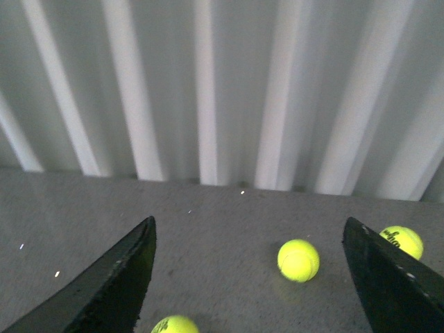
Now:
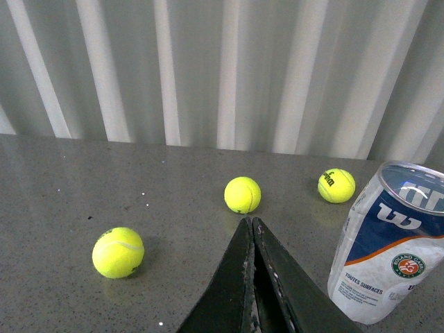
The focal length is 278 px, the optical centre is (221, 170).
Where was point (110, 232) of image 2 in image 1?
[166, 326]
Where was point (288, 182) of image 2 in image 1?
[340, 233]
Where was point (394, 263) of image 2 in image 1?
out of view
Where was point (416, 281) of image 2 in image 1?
out of view
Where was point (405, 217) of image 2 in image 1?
out of view
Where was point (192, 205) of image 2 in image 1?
[241, 267]
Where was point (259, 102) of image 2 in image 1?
[307, 143]
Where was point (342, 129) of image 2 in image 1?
[396, 171]
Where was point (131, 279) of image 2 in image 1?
out of view
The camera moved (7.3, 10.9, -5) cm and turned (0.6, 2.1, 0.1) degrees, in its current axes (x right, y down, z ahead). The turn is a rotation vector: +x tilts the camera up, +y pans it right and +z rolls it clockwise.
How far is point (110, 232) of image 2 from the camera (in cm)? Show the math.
Same point in image 1: (166, 326)
Lens distortion: small
Without the rotation = (166, 326) rotated by (-0.6, -2.1, -0.1) degrees = (155, 331)
Disparity in y = 331 − 232 = 99 px
Pixels from centre = 331 − 170 = 161 px
Depth = (focal length × move down − pixels from centre × move ahead) ÷ disparity = (278 × 10.9 − 161 × (-5)) ÷ 99 = (3030.2 − (-805)) ÷ 99 = 3835.2 ÷ 99 = 38.7 cm
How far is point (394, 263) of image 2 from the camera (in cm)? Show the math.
Same point in image 1: out of view, so can't triangulate
Depth by eye ≈ 28.1 cm
